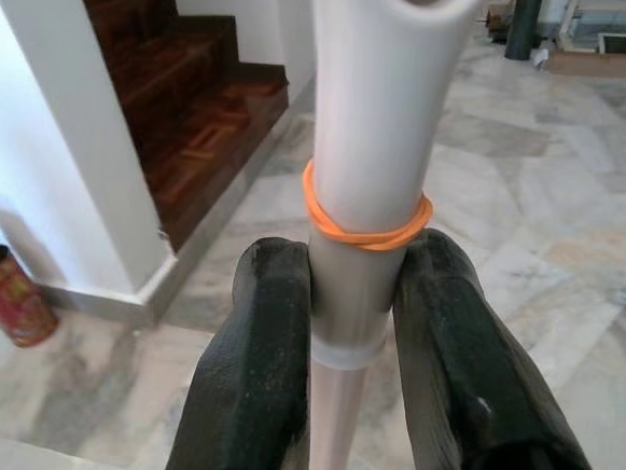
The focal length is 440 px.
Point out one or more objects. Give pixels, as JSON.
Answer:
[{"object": "orange rubber band", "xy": [364, 239]}]

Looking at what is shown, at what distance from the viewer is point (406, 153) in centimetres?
6.5

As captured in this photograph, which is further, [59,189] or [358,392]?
[59,189]

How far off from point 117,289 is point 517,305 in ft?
2.928

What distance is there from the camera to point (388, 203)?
2.76 inches

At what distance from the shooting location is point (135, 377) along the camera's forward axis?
36.34 inches

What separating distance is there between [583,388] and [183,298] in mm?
883

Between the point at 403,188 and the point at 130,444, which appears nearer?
the point at 403,188

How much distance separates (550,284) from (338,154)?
112.3 cm

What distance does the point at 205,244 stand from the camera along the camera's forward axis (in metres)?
1.182

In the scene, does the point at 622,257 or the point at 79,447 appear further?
the point at 622,257

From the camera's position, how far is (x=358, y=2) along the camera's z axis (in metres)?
0.065

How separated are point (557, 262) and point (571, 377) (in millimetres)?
327

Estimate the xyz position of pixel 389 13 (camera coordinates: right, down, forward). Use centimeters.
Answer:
(1.2, -3.3, 6.5)

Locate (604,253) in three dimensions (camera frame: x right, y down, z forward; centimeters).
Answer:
(74.3, 4.8, 110.0)

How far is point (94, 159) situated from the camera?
0.802 meters

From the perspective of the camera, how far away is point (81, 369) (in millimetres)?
947

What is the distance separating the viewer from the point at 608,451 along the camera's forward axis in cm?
77.4
